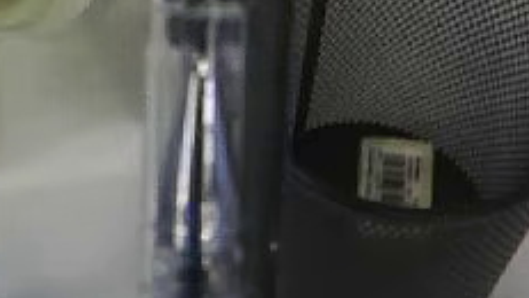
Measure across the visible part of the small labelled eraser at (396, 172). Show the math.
Real span: about 2.2 cm
Opposite edges: (357, 170), (433, 175)
Span in the image = sqrt((433 - 357)^2 + (175 - 170)^2) = 76 px
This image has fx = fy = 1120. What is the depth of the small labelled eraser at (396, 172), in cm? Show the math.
Distance = focal length * real span / span in the image = 1120 * 2.2 / 76 = 32.4 cm
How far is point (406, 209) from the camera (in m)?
0.231
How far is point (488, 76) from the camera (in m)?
0.297
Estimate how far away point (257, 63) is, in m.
0.101
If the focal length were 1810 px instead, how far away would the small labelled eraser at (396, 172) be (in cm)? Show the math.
Distance = focal length * real span / span in the image = 1810 * 2.2 / 76 = 52.4 cm
